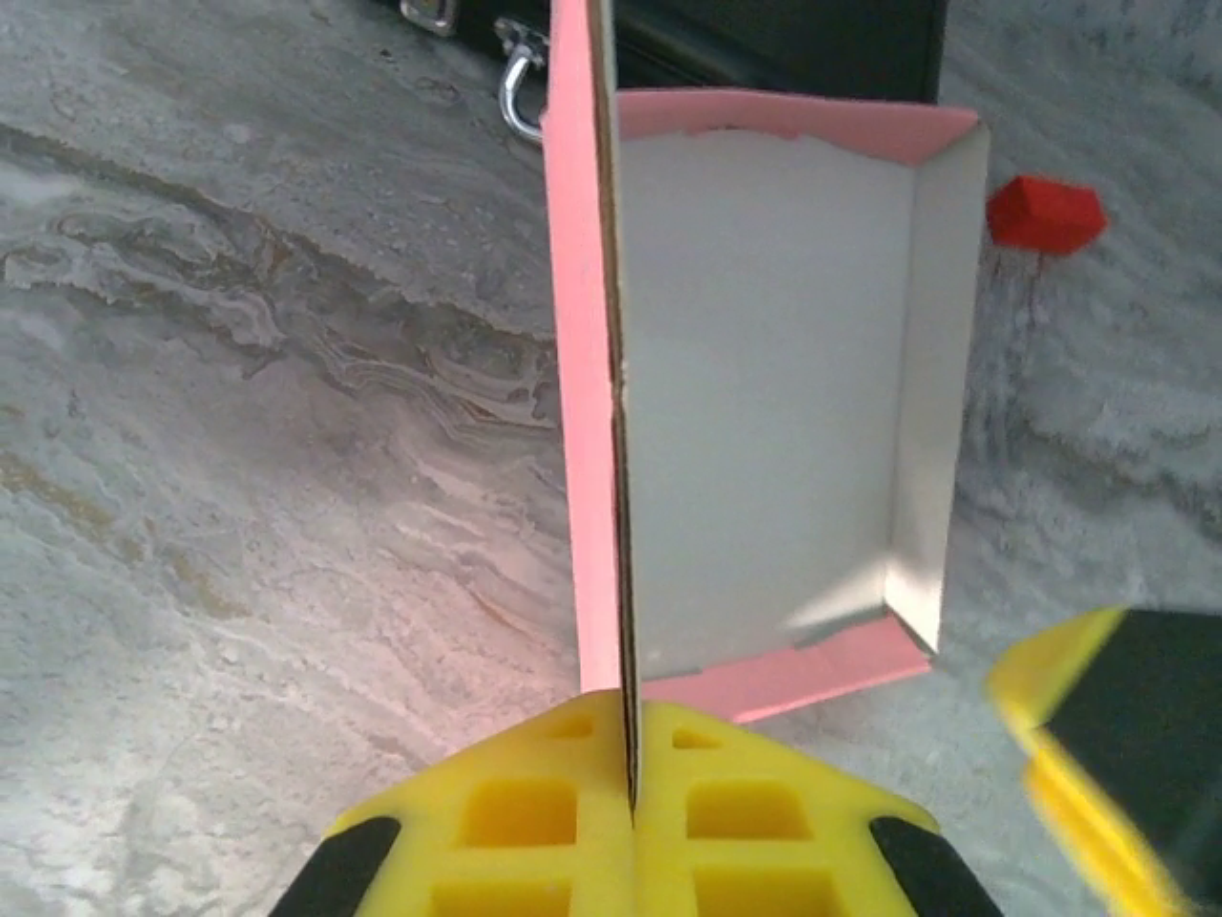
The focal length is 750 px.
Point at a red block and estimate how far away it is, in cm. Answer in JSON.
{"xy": [1041, 214], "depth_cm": 42.7}
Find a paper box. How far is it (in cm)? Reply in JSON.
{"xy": [766, 253], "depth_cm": 24.5}
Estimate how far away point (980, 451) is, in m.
0.383
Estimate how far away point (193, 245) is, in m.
0.292
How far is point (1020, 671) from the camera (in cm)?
17.6
